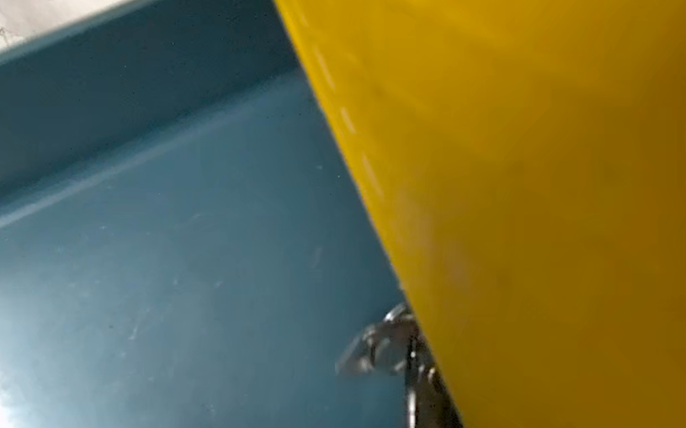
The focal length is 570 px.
- Work out how far the spot at (236, 323) is from the spot at (12, 223). (Unit: centimetres)
- Roughly 5.3 cm.
- Work out how far the spot at (194, 202) is from the spot at (233, 135). (Unit: centimetres)
- Roughly 1.8 cm.
- Work out how far the spot at (278, 384) is from the spot at (46, 166). (Unit: centimetres)
- Roughly 6.8 cm.
- How much distance separates the camera from the spot at (233, 135), in centimetres?
- Roughly 14.2 cm.
- What's the depth of the spot at (194, 202) in this frame, in centimetres?
- Roughly 13.9 cm.
- From the camera, how far is the spot at (236, 323), in centimetres?
- Roughly 13.7 cm.
